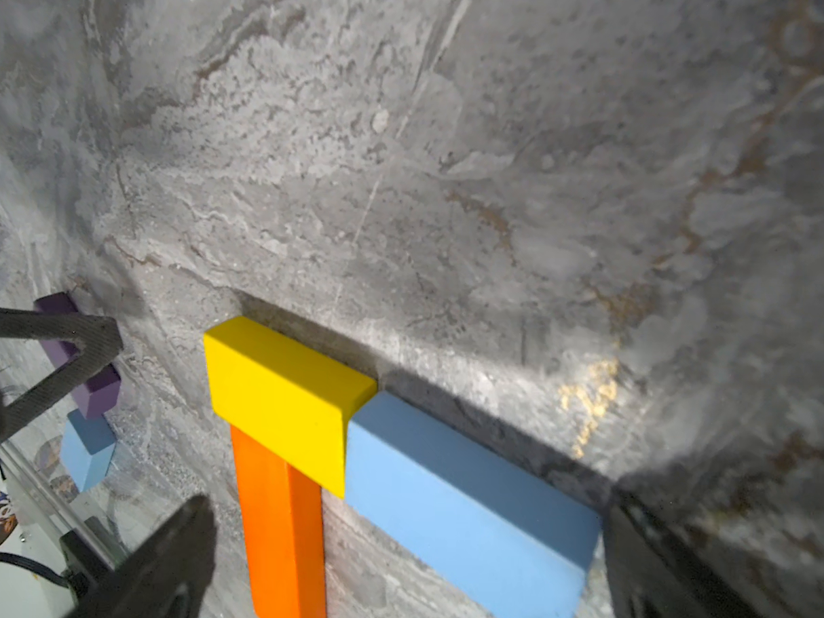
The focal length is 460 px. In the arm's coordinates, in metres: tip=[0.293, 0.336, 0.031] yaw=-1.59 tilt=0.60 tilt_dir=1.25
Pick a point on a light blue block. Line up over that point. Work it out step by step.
Light blue block: at (459, 498)
Where the gripper would land: (441, 491)
Gap right in the image ≈ 0.004 m
Gap up in the image ≈ 0.001 m
Image right, in the arm's axes = (cos(yaw), sin(yaw)) = (cos(-1.59), sin(-1.59)) = (-0.019, -1.000)
Image up, in the arm's axes = (-sin(yaw), cos(yaw)) = (1.000, -0.019)
Move = gap right · image right + gap up · image up = 0.004 · (-0.019, -1.000) + 0.001 · (1.000, -0.019) = (0.001, -0.004) m
Target = tip + move = (0.293, 0.336) + (0.001, -0.004) = (0.294, 0.332) m
Length of the move = √(0.001² + (-0.004)²) = 0.004 m
Lined up to begin with (within 0.02 m)? 0.004 < 0.02, so yes
